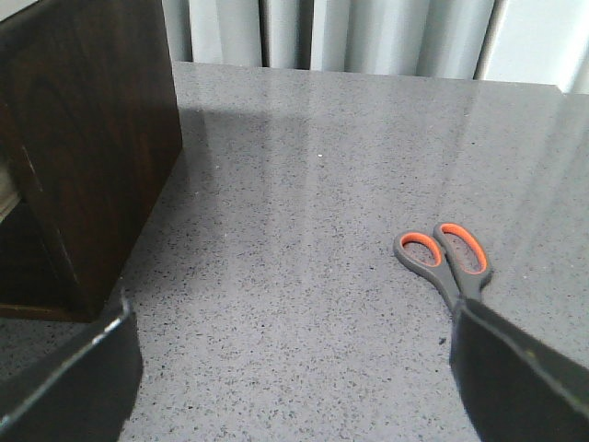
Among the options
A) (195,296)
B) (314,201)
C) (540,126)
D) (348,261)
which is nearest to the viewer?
(195,296)

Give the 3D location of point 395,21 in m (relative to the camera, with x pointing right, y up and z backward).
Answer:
(0.140, 0.272, -0.652)

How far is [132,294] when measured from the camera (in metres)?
0.36

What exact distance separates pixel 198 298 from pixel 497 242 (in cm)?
27.1

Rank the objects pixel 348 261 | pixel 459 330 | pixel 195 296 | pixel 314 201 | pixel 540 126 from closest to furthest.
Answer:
pixel 459 330 → pixel 195 296 → pixel 348 261 → pixel 314 201 → pixel 540 126

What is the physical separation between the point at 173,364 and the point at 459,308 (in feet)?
0.83

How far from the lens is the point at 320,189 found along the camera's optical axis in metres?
0.47

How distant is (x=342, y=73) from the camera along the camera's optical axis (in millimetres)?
698

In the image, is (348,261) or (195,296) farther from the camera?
(348,261)

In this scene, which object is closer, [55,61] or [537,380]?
[537,380]

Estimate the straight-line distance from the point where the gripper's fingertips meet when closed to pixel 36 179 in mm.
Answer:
203

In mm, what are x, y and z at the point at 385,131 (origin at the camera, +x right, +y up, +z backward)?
(109, 100, -566)

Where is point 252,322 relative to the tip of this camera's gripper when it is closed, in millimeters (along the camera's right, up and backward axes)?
(-35, -52, -222)

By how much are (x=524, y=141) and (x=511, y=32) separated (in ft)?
0.63

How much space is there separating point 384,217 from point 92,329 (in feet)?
1.18

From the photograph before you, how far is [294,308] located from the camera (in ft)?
1.15

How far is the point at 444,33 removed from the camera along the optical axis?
0.67m

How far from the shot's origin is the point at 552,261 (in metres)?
0.40

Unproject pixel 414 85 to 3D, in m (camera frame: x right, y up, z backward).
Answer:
(0.173, 0.188, -0.674)

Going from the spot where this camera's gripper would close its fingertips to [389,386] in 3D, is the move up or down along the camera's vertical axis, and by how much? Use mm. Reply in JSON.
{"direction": "down", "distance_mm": 86}

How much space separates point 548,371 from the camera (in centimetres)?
7.7

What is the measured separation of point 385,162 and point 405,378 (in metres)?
0.27

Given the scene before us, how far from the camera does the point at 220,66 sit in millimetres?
699

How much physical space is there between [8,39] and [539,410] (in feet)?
0.86

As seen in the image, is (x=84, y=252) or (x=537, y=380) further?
(x=84, y=252)

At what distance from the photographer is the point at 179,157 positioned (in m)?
0.51

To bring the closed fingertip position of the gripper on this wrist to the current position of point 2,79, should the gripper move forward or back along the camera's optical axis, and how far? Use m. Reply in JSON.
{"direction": "forward", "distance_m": 0.102}
